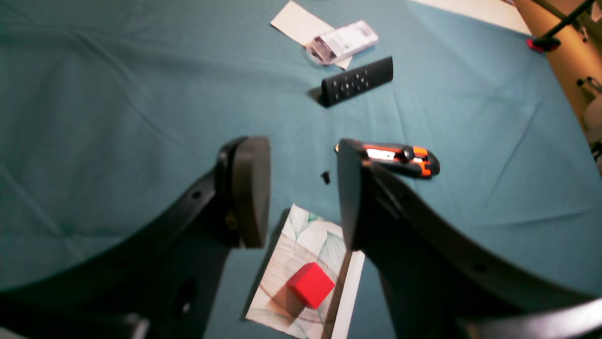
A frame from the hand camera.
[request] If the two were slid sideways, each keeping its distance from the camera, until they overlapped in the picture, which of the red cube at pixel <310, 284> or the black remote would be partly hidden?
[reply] the black remote
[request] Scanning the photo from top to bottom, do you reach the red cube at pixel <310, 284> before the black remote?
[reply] no
